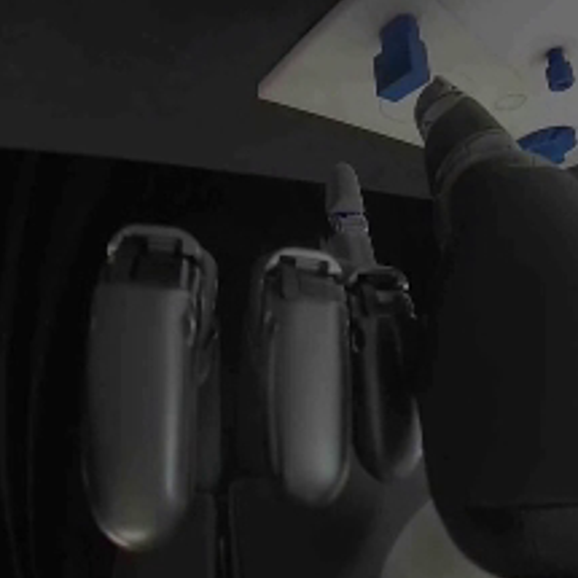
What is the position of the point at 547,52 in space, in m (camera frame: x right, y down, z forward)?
(0.113, -0.087, 0.119)

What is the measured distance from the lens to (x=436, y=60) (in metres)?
0.16

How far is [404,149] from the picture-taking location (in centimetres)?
28.9

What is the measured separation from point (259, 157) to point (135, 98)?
11.7 cm

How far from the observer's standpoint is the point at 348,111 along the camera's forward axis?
0.695 feet

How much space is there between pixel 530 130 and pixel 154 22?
0.28m

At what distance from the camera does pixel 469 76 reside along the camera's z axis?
16.9 centimetres

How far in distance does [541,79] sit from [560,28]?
44 mm

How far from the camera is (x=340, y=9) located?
0.13 m

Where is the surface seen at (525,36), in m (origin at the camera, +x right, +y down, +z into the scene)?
(0.094, -0.085, 0.111)

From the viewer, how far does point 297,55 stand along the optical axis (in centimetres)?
16.0

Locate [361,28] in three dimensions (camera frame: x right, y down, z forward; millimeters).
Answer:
(27, -91, 139)

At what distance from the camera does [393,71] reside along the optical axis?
0.430 ft

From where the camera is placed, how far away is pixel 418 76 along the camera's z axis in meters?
0.13

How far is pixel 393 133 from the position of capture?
9.55 inches
